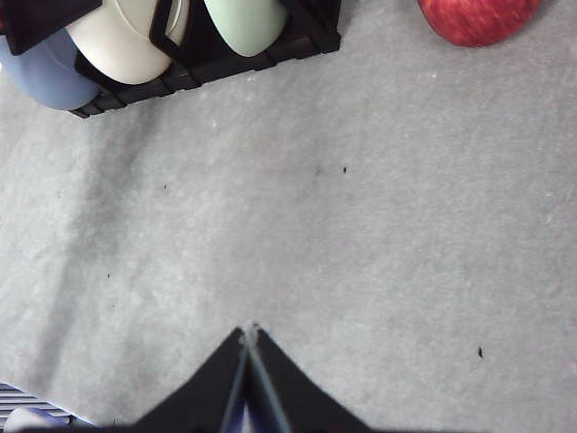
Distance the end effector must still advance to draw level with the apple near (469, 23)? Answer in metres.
0.205 metres.
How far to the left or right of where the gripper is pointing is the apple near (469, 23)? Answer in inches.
Right: 5.3 inches.
